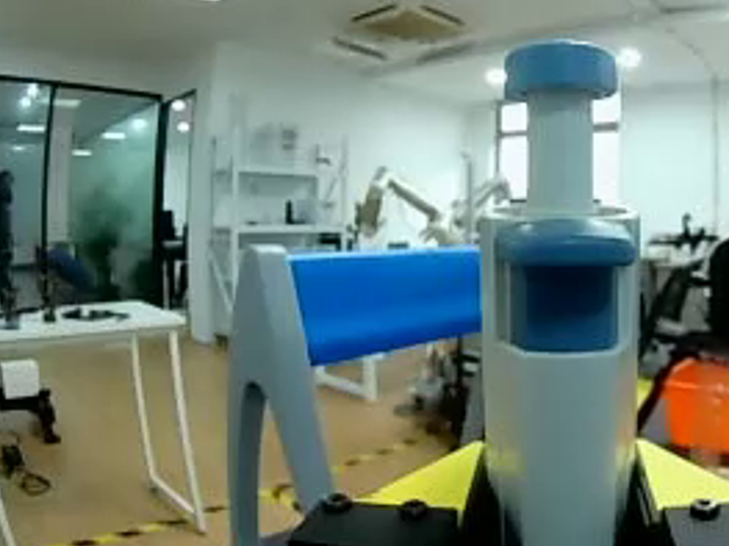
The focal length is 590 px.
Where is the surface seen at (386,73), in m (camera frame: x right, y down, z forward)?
(0.150, -1.899, 5.471)

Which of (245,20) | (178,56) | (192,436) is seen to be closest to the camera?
(192,436)

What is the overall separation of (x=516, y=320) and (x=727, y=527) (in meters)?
0.040

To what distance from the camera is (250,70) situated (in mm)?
4950

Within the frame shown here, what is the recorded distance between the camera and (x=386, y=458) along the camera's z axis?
2.569 metres

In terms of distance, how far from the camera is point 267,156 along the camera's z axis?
496.4 cm

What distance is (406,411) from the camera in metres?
3.195

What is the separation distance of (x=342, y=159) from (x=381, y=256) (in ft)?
16.700

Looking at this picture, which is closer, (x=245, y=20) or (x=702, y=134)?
(x=245, y=20)

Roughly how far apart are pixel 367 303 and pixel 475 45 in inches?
189.80

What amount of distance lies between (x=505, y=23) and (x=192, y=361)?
3.509m

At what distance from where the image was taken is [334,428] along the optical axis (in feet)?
9.730

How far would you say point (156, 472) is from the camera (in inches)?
93.90

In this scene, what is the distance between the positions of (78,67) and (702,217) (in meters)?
6.238

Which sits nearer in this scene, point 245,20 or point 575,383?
point 575,383

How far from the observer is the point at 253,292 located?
34.2 centimetres

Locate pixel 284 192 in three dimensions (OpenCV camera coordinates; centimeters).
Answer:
(-72.9, -68.6, 517.6)

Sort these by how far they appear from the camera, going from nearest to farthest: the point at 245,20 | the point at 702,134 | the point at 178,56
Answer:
the point at 245,20
the point at 702,134
the point at 178,56

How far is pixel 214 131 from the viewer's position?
15.763 ft

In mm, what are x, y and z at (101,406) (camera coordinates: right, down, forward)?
(-1601, 770, 3179)

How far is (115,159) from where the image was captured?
218.93 inches

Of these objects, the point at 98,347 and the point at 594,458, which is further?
the point at 98,347
